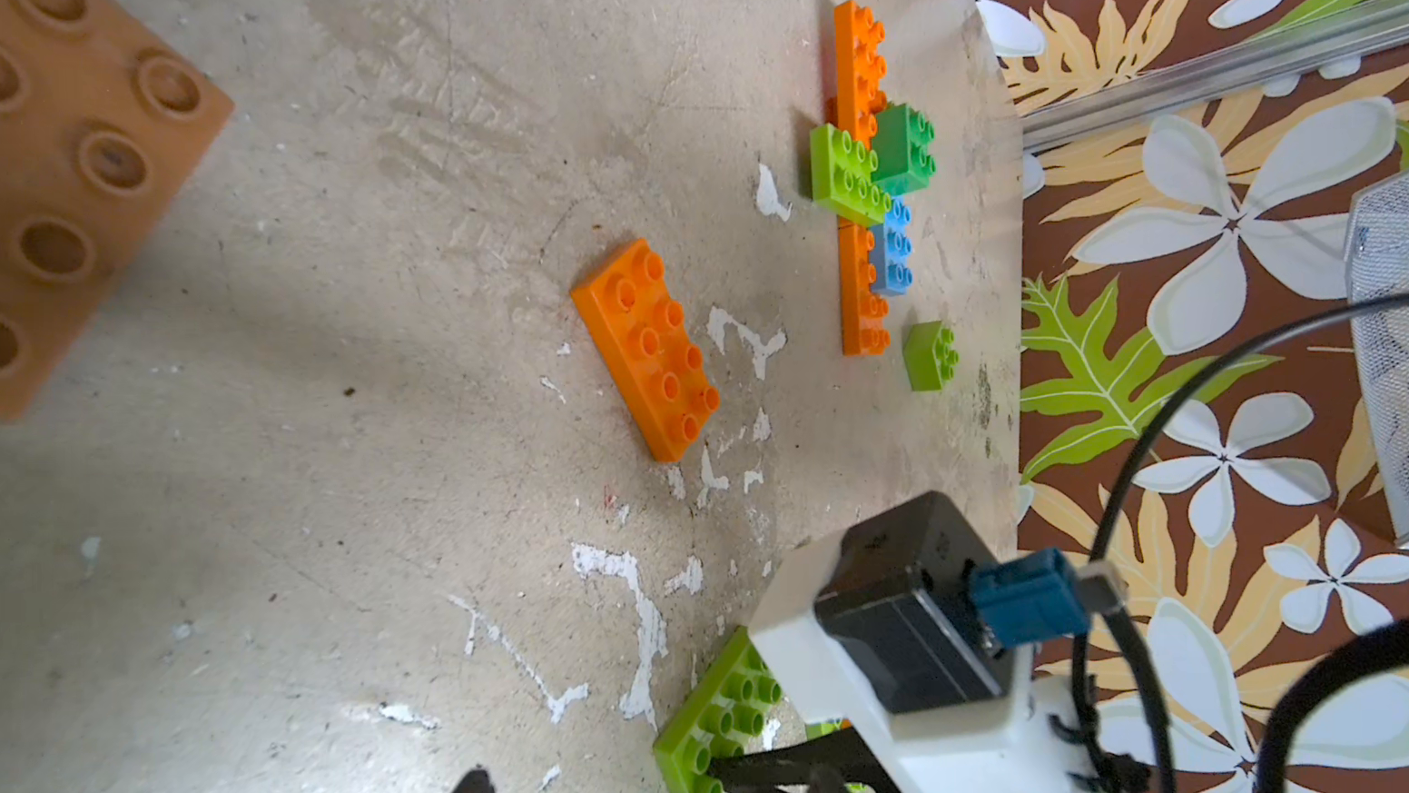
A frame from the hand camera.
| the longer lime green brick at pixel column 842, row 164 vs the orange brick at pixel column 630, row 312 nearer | The orange brick |
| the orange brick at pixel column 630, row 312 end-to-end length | 6.1 centimetres |
